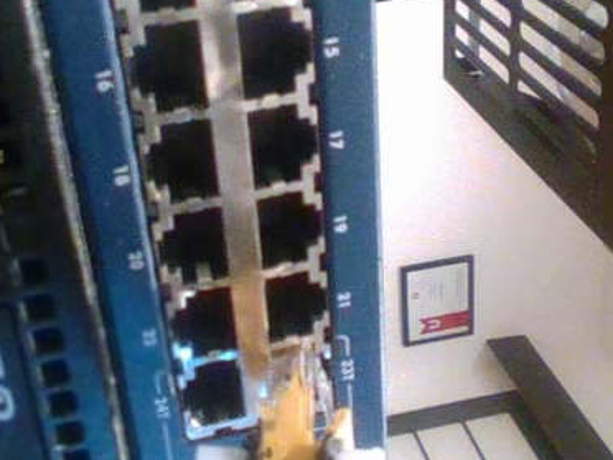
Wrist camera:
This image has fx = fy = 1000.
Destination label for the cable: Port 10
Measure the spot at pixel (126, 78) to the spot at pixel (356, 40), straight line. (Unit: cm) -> 3.1 cm
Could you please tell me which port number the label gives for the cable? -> The label gives port 10.
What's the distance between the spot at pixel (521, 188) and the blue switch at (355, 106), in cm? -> 400.2 cm
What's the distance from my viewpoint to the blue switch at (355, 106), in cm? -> 14.1 cm
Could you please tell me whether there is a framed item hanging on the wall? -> Yes, there is.
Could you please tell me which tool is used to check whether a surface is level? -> A spirit level.
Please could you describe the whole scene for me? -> A blue panel with two columns of numbered network ports fills much of the left side, and a clear plug with a yellow cable is at one of the lower ports. Behind it is a white wall with a framed certificate-like item bearing a red ribbon shape. A dark slatted structure is at the upper right, and dark beams are at the lower right.
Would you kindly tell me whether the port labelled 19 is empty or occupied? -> Empty.
